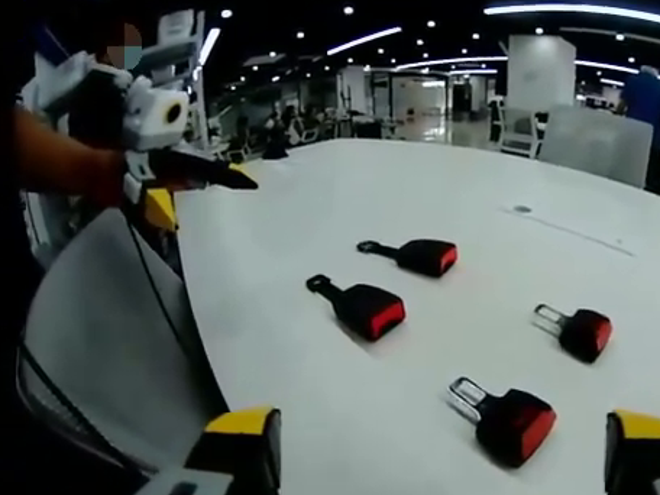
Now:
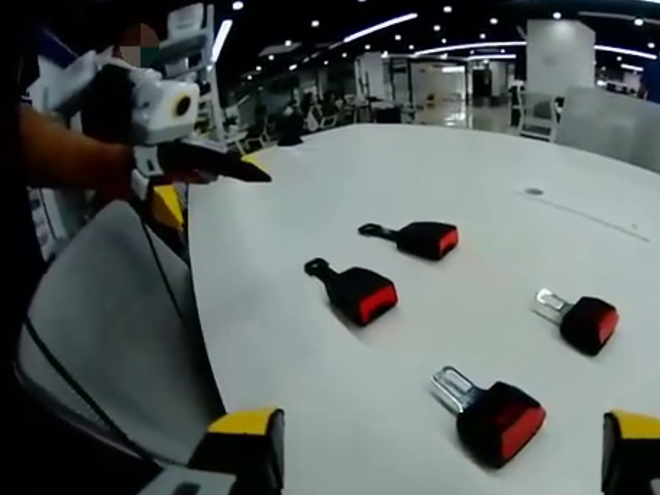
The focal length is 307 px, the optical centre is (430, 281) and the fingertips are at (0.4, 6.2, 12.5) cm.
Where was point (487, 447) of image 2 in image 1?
[506, 449]
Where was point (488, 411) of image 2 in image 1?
[505, 416]
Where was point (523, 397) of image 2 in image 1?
[536, 401]
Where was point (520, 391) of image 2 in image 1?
[533, 396]
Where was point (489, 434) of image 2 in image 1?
[509, 436]
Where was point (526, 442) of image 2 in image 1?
[539, 443]
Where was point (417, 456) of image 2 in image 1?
[434, 462]
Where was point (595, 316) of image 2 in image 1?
[592, 326]
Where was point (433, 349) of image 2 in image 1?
[442, 361]
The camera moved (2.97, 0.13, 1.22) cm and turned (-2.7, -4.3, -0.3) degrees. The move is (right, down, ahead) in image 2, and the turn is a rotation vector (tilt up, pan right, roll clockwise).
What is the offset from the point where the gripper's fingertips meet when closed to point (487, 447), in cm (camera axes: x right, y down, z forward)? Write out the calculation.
Same point in image 1: (506, 449)
Lens distortion: too large to triangulate
Estimated depth ≈ 17.3 cm
Right of the camera ≈ 3.6 cm
Down from the camera ≈ 10.6 cm
Offset = (right, down, depth) − fingertips = (3.6, 10.6, 17.3) − (0.4, 6.2, 12.5) = (3.2, 4.4, 4.8) cm
Between the fingers? no
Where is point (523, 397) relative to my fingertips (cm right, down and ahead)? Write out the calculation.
Same point in image 1: (536, 401)
Lens distortion: too large to triangulate
Estimated depth ≈ 19.0 cm
Right of the camera ≈ 6.3 cm
Down from the camera ≈ 7.8 cm
Offset = (right, down, depth) − fingertips = (6.3, 7.8, 19.0) − (0.4, 6.2, 12.5) = (5.9, 1.6, 6.5) cm
Between the fingers? no
